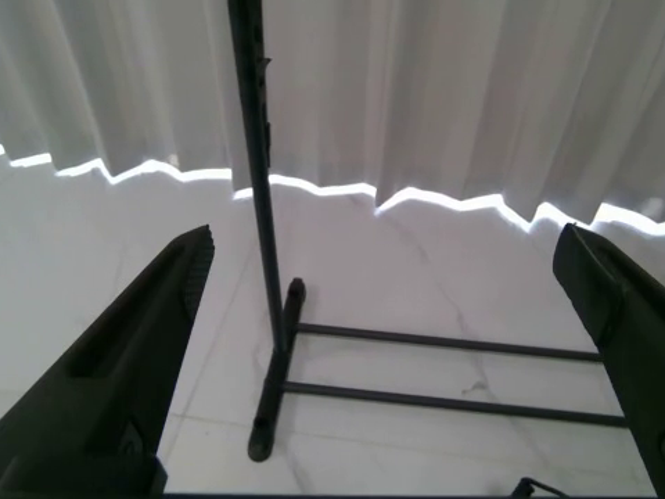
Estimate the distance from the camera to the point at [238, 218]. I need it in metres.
1.29 m
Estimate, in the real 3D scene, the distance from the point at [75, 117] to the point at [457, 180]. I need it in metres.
1.17 m
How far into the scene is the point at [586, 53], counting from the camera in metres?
1.04 m
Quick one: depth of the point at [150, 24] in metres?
1.18 m
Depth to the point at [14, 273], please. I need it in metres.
1.12 m
